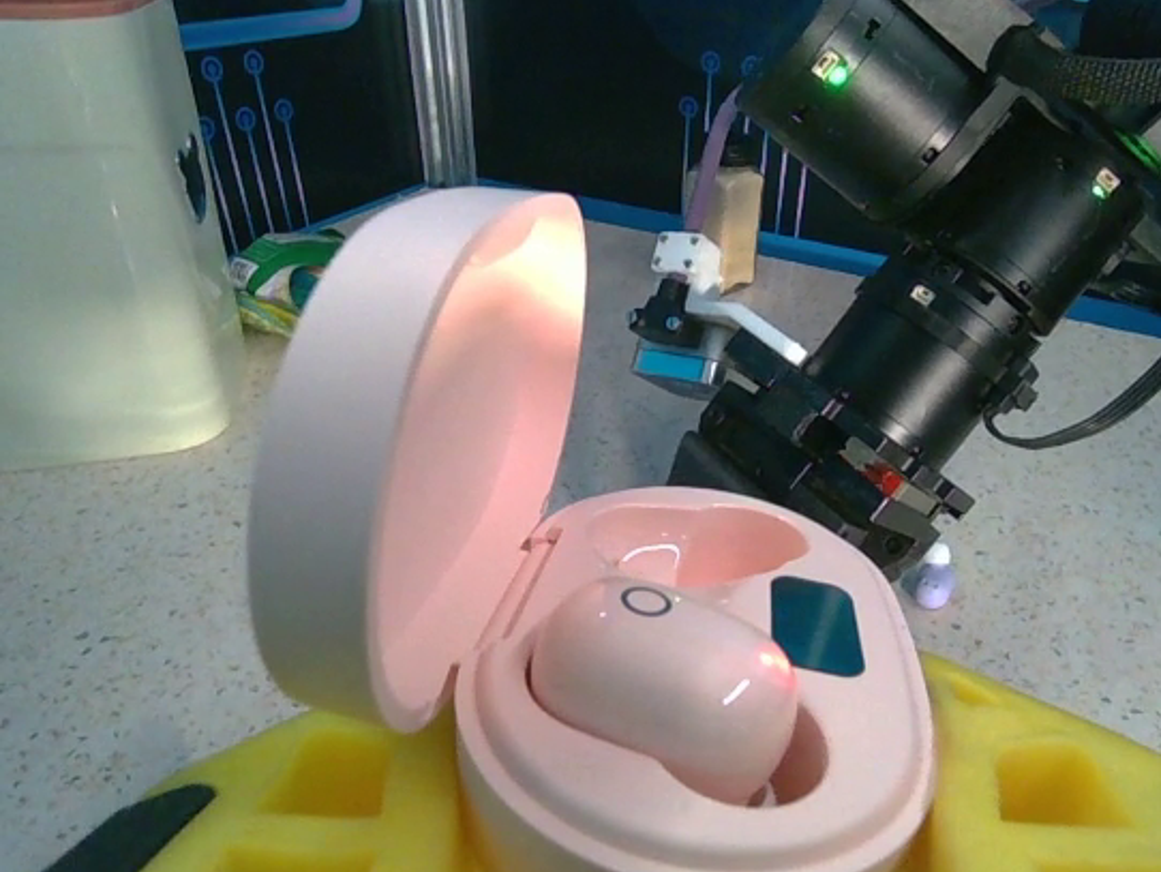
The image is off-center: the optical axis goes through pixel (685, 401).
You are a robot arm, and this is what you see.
Prompt: Determine the 3D coordinates of the white earbud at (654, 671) in the camera frame, defined as x right, y down, z forward, and express them in inches.
Response: [-0.1, 0.8, 2.3]

